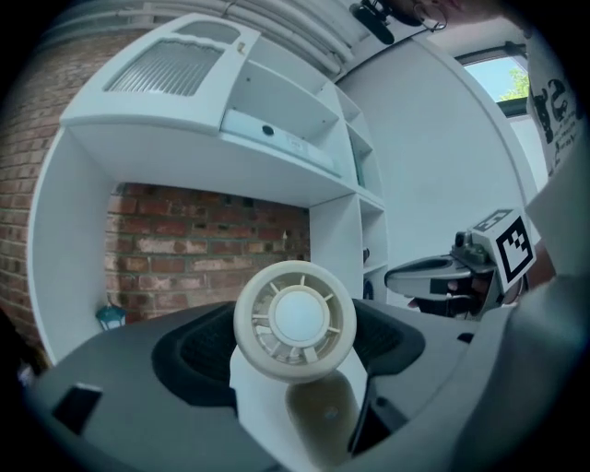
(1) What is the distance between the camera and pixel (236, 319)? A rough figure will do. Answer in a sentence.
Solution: Pixel (236, 319) lies at roughly 6 cm from the camera.
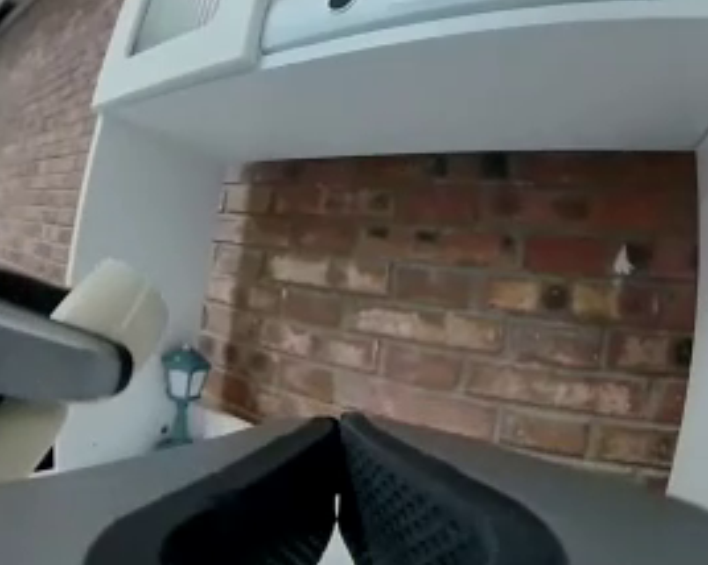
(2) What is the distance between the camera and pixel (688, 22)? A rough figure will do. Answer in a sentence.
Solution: Pixel (688, 22) lies at roughly 18 cm from the camera.
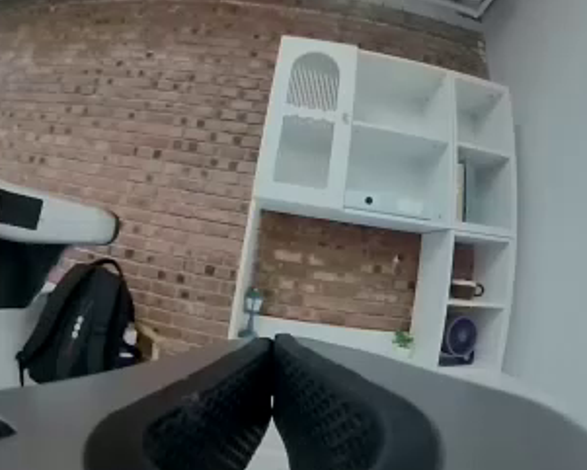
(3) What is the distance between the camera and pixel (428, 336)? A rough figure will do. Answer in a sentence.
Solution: Pixel (428, 336) lies at roughly 110 cm from the camera.
